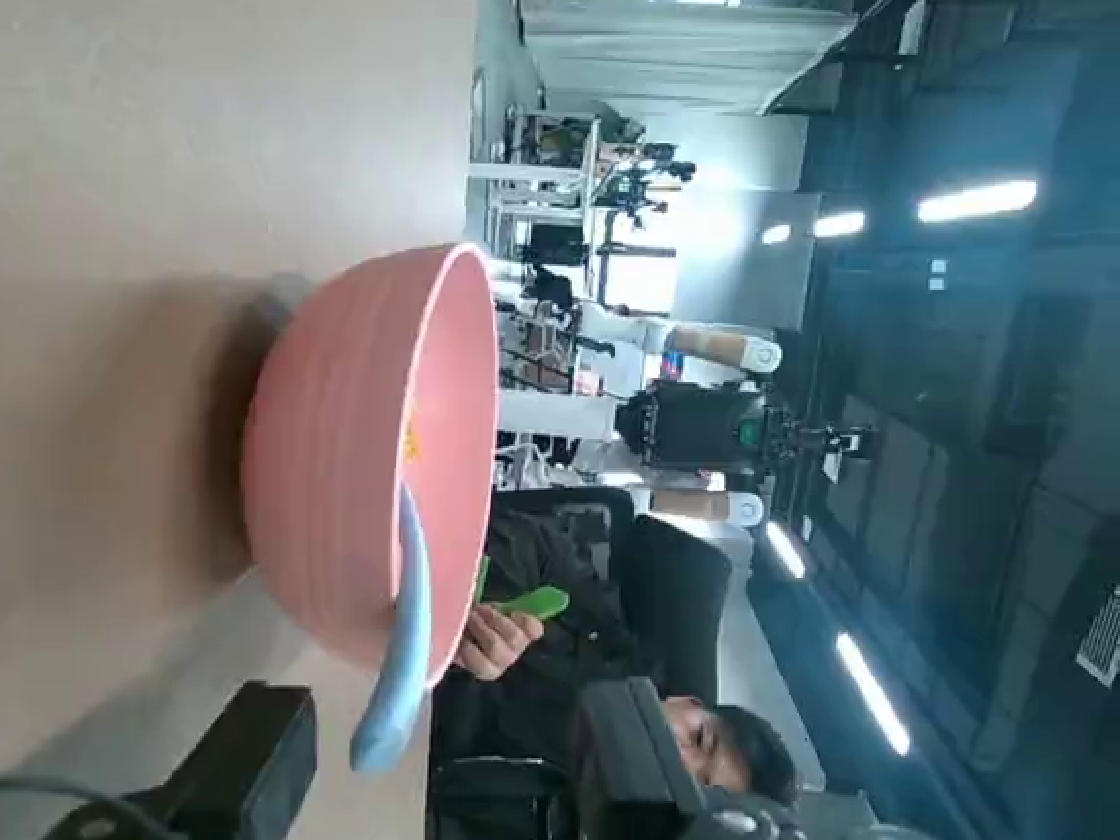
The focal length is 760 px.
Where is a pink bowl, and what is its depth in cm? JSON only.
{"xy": [390, 343], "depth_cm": 17.5}
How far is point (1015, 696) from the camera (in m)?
4.229
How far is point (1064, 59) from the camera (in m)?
4.486
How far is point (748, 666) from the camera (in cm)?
709.7
